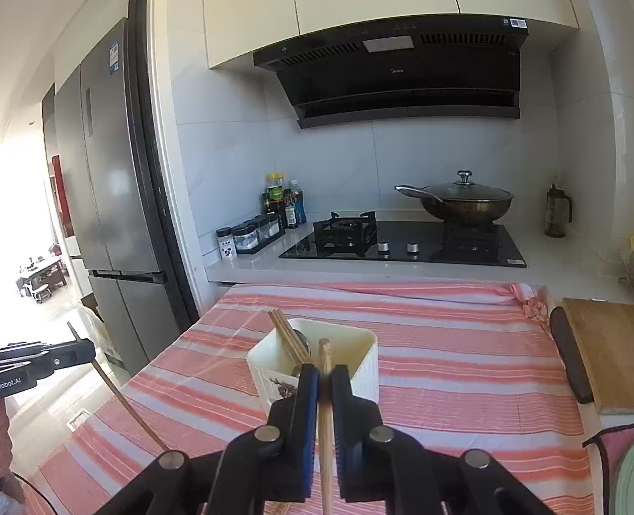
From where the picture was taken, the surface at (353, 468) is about 0.064 m away.
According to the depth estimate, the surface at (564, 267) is 0.657 m from the camera.
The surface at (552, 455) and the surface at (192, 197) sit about 1.104 m from each other.
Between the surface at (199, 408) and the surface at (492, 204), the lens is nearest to the surface at (199, 408).
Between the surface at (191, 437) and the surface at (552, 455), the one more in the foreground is the surface at (552, 455).
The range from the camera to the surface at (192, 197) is 0.953 m.
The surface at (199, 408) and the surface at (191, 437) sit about 0.067 m from each other.
